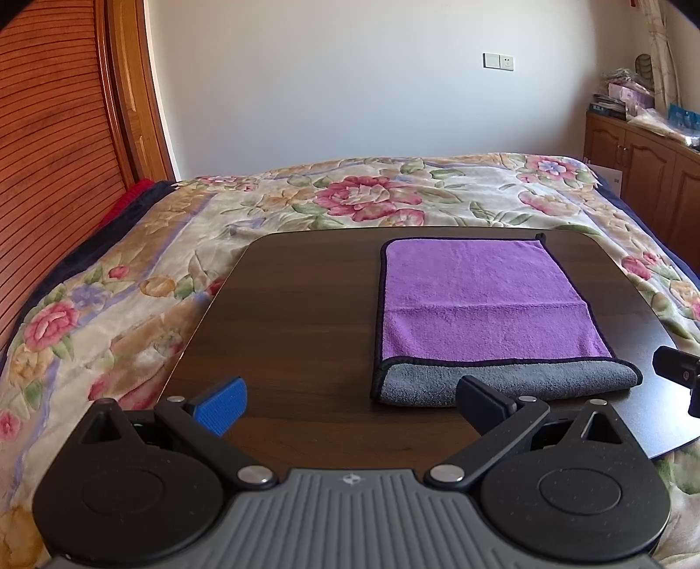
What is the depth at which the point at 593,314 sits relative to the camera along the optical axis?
0.345m

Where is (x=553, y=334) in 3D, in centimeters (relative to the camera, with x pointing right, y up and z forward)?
(23.6, -3.7, 33.1)

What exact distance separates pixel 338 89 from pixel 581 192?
1283mm

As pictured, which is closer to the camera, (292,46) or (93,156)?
(93,156)

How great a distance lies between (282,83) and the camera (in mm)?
1411

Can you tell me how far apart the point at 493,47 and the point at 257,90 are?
1.288 m

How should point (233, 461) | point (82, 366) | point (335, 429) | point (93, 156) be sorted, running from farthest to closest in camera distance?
1. point (93, 156)
2. point (82, 366)
3. point (335, 429)
4. point (233, 461)

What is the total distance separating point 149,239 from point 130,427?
0.693 metres

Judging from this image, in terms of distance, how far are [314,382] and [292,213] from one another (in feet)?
1.629

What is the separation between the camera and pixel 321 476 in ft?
0.198

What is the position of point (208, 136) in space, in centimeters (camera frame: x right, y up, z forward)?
(-84.2, 97.4, 159.2)

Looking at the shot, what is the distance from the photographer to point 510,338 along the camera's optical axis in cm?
33.6

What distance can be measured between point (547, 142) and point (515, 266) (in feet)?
5.234

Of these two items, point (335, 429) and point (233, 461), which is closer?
point (233, 461)

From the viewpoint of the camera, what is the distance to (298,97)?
57.54 inches

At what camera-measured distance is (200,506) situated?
0.047 meters

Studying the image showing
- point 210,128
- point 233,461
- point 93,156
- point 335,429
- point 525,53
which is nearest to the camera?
point 233,461

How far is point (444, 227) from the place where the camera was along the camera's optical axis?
566 mm

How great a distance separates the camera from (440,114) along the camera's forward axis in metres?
1.466

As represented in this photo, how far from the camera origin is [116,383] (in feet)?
1.124

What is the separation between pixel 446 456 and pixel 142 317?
0.471 m

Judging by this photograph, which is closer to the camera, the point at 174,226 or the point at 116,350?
the point at 116,350

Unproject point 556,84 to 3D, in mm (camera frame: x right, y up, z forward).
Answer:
(1133, 1213, 1234)
